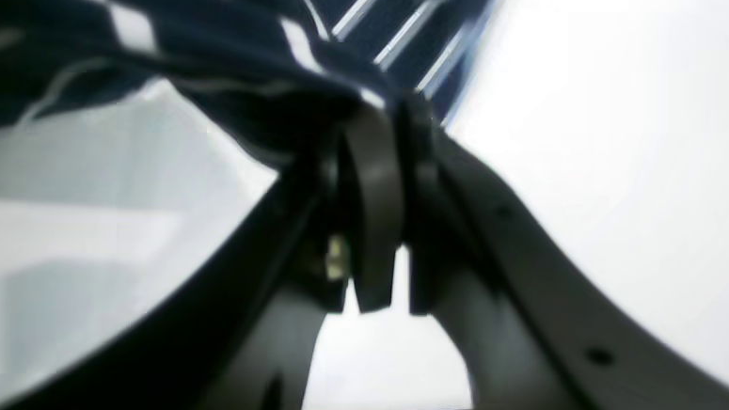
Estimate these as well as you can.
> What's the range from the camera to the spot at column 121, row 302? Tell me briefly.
Maybe 23.1 cm.
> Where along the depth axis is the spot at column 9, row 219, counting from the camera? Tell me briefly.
It's about 20.9 cm away.
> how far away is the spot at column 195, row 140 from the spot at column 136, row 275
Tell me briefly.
My estimate is 6.4 cm.
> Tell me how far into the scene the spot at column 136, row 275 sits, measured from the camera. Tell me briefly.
It's about 23.3 cm away.
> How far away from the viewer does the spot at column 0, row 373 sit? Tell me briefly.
I'd say 21.6 cm.
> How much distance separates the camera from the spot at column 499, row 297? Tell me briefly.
6.7 cm or so.
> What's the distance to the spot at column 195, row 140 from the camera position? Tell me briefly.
The camera is 23.4 cm from the spot at column 195, row 140.
